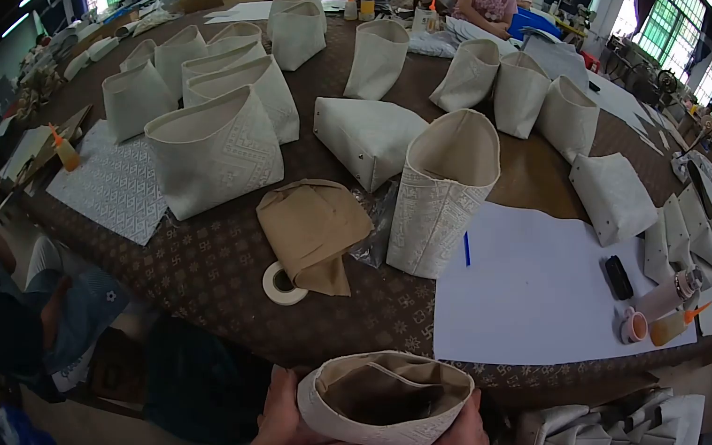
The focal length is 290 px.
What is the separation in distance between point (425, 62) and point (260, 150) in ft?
2.650

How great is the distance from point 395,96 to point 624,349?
2.912 ft

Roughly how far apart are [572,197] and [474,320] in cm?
46.7

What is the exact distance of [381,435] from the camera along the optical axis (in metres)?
0.313

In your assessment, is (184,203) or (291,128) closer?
(184,203)

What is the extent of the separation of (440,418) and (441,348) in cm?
12.9

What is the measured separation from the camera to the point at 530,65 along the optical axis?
663 mm

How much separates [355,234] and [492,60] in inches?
28.06

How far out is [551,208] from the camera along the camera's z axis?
0.575 metres

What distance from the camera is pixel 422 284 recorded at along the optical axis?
1.554 ft

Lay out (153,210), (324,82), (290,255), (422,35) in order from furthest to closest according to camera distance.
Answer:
(422,35) > (324,82) > (153,210) > (290,255)

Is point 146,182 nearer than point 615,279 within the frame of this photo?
No

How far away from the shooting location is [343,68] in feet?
2.793

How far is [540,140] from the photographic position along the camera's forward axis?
69.9cm

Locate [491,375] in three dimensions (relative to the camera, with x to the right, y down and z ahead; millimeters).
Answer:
(213, 251, 381)

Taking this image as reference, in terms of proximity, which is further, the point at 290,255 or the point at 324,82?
the point at 324,82

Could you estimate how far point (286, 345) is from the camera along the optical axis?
41.8 cm

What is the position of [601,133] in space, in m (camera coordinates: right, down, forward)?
(0.972, -0.351, 0.801)

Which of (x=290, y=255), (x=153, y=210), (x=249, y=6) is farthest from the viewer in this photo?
(x=249, y=6)

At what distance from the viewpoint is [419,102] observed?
0.751m

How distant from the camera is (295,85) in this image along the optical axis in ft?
2.614

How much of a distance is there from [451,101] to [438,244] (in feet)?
1.733

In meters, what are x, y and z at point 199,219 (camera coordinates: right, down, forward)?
(-0.310, -0.003, 0.512)
